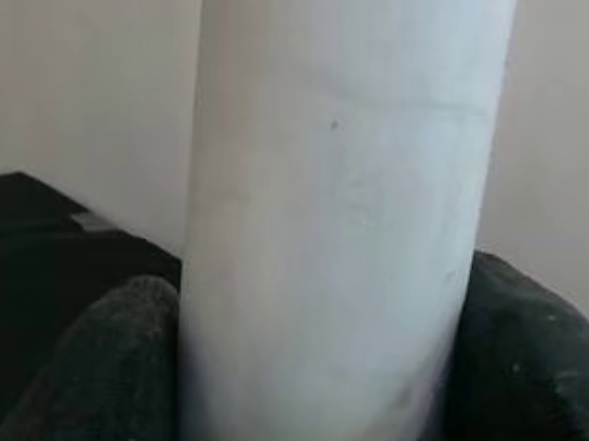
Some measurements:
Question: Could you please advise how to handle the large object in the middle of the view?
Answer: Hold both sides evenly, without squeezing hard

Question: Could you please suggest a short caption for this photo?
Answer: Smooth white cylinder between dark fingertips

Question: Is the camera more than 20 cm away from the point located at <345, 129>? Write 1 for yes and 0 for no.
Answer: 0

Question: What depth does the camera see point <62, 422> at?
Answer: approx. 6.7 cm

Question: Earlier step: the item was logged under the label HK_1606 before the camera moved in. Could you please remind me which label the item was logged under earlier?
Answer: HK_1606

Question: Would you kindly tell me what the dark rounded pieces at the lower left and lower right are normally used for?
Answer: Gripping and holding objects

